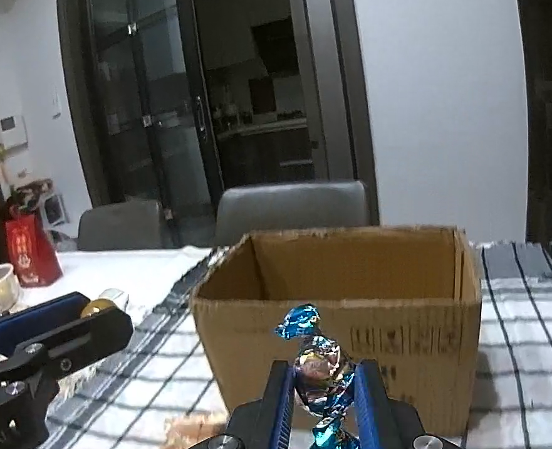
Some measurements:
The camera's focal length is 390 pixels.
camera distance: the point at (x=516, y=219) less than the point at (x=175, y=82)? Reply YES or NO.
YES.
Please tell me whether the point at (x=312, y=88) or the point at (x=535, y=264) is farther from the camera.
The point at (x=312, y=88).
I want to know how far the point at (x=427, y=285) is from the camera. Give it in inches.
Approx. 15.3 inches.
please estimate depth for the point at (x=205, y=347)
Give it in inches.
Approx. 12.9 inches.
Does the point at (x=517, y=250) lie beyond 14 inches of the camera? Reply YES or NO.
YES.
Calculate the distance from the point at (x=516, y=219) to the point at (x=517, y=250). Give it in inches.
Approx. 33.8 inches.
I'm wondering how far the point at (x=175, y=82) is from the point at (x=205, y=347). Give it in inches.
Approx. 66.2 inches.
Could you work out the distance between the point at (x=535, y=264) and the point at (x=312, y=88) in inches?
Approx. 53.4 inches.
